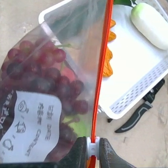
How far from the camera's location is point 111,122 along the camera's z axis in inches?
16.69

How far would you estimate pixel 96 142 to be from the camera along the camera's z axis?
12.5 cm

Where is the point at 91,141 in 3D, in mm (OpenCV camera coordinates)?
(5, 34, 128)

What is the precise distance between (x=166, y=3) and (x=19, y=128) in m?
0.467

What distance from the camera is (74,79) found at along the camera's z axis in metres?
0.185

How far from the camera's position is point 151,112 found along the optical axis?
46.1 cm

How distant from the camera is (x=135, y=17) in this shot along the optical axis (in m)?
0.451

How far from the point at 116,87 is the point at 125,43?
0.108 m

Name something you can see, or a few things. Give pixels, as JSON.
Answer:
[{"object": "white slider", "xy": [92, 145]}]

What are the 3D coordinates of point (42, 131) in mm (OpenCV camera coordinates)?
(-36, 41, 184)

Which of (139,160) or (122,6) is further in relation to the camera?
(122,6)

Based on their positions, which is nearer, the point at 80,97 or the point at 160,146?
the point at 80,97

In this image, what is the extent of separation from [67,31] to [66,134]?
9.5cm

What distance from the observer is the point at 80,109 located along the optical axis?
0.174 meters

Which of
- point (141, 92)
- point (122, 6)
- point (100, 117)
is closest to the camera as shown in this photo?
point (141, 92)

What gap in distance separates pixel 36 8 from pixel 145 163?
382 mm

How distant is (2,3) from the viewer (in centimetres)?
41.2

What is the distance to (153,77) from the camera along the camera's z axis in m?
0.418
